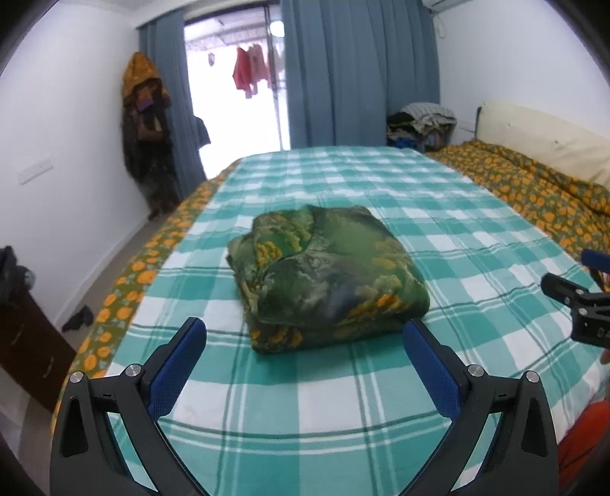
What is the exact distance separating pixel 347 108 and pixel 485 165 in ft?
4.642

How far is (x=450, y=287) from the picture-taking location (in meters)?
0.356

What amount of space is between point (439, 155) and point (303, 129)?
50.74 inches

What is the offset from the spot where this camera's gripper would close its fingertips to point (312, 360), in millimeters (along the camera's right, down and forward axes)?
(9, 95, 135)

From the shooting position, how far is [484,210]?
0.638m

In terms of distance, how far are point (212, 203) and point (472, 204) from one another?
0.927 metres

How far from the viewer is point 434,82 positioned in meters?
1.808

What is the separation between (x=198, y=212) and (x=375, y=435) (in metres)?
0.755

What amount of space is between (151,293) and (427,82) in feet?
9.742

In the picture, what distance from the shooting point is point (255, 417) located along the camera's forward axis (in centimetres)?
20.4

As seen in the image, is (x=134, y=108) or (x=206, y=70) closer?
(x=134, y=108)

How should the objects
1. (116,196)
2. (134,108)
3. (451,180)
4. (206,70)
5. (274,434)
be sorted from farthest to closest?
(206,70), (116,196), (134,108), (451,180), (274,434)

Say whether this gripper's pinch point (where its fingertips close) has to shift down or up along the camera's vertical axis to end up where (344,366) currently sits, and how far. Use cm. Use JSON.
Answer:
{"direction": "down", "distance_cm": 9.9}

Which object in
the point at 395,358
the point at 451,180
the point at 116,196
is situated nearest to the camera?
the point at 395,358

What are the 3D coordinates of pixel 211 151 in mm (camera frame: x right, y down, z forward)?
(-1212, -1335, 2672)

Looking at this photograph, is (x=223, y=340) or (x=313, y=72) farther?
(x=313, y=72)

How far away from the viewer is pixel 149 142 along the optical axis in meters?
1.558

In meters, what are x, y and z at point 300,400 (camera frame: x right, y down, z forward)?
(-0.005, 0.160, 0.223)

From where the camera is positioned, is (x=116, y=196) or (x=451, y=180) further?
(x=116, y=196)

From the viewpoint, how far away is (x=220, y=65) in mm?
2063

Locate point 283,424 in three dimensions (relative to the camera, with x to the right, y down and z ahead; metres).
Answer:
(-0.022, 0.177, 0.198)

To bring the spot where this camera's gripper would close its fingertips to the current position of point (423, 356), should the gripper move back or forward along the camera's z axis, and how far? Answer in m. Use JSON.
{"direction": "back", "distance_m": 0.045}

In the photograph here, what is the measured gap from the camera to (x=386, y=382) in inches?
9.06

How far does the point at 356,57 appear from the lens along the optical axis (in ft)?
5.258

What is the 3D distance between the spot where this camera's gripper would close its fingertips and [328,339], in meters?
0.165

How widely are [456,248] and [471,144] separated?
1.421 meters

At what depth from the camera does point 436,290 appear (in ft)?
1.158
